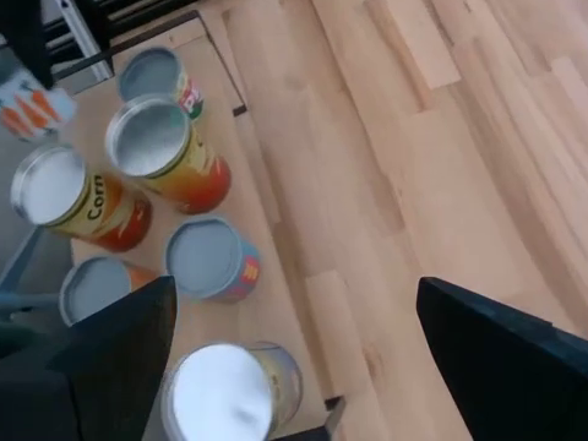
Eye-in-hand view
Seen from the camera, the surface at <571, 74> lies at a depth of 507 millimeters.
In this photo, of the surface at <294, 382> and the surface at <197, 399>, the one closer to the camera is the surface at <197, 399>.
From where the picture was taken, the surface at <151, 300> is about 86 millimeters away.
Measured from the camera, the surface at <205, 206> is 354 millimeters away.
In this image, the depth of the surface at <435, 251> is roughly 471 millimeters.
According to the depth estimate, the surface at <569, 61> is 511 millimeters from the camera.
